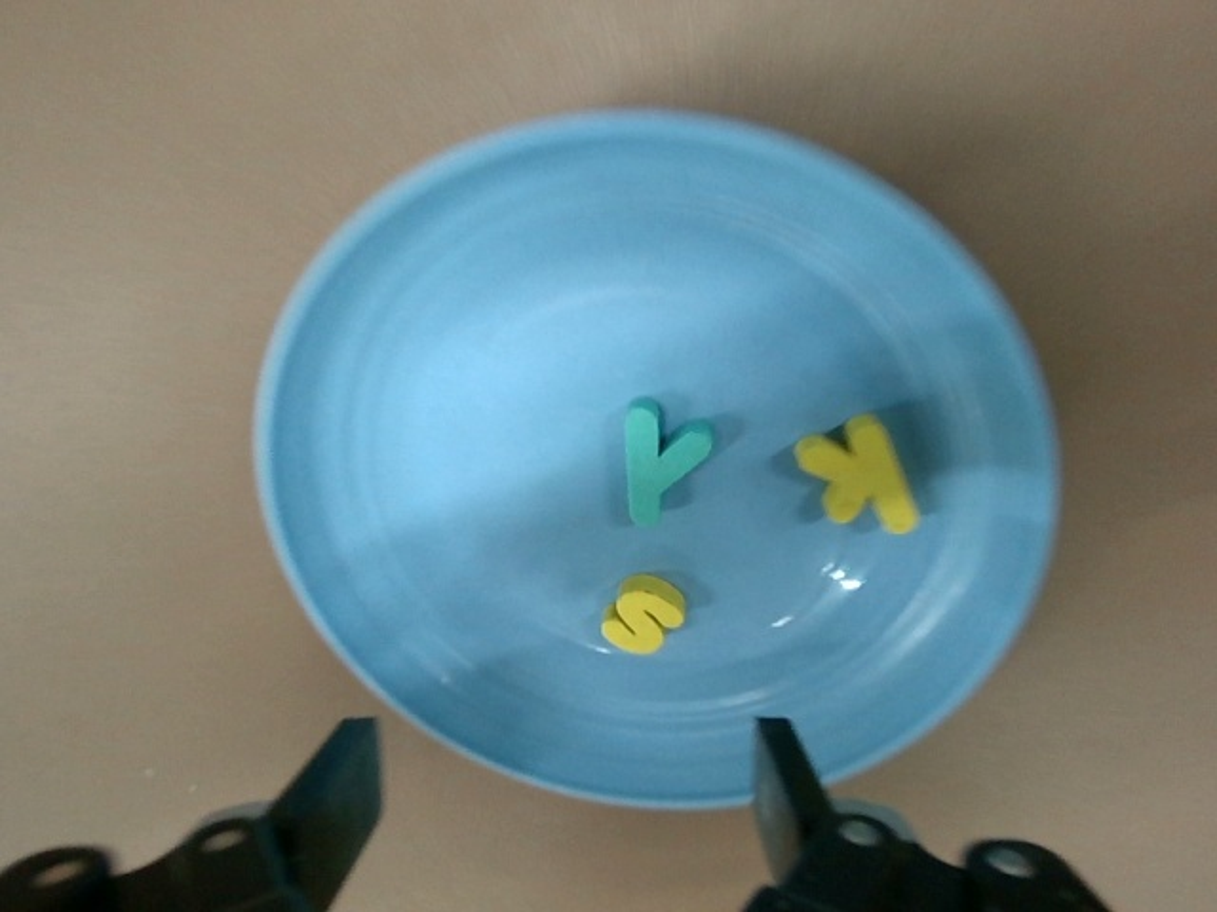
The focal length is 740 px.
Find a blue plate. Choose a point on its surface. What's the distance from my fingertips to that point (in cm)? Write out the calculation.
Where the fingertips would meet: at (568, 742), depth ≈ 16.4 cm
Blue plate: at (573, 266), depth ≈ 17.8 cm
Forward = object depth - fingertip depth = 17.8 - 16.4 = 1.4 cm
Right of the fingertips ≈ 0.0 cm
Down from the fingertips ≈ -11.0 cm
Straight-line distance = √(forward² + right² + down²) = √(1.4² + 0.0² + (-11.0)²) = 11.1 cm
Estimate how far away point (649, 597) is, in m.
0.212
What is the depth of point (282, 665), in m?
0.261
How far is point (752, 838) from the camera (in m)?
0.271
